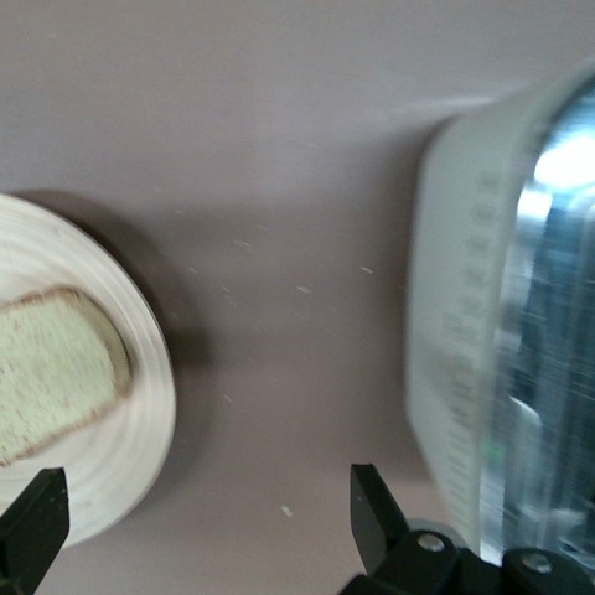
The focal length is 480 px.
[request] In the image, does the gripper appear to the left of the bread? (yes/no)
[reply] no
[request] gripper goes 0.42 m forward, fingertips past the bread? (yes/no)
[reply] yes
